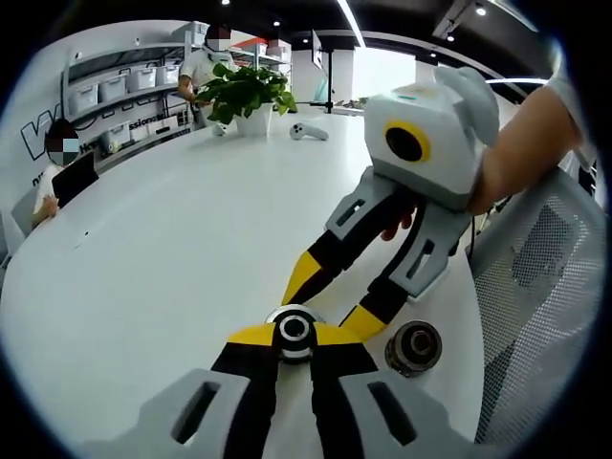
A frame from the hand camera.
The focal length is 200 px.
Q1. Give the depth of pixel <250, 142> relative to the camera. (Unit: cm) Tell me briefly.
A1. Pixel <250, 142> is at a depth of 59.9 cm.

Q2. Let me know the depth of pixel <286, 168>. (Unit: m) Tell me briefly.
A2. The camera sees pixel <286, 168> at a depth of 0.395 m.

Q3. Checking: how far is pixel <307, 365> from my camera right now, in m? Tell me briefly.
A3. The range from the camera to pixel <307, 365> is 0.118 m.

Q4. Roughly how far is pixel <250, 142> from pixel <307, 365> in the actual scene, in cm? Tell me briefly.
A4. The 3D distance between pixel <250, 142> and pixel <307, 365> comes to 64.2 cm.

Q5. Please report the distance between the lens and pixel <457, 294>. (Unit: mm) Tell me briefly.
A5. Along the camera's viewing axis, pixel <457, 294> is 159 mm out.

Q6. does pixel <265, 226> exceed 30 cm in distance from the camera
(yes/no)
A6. no

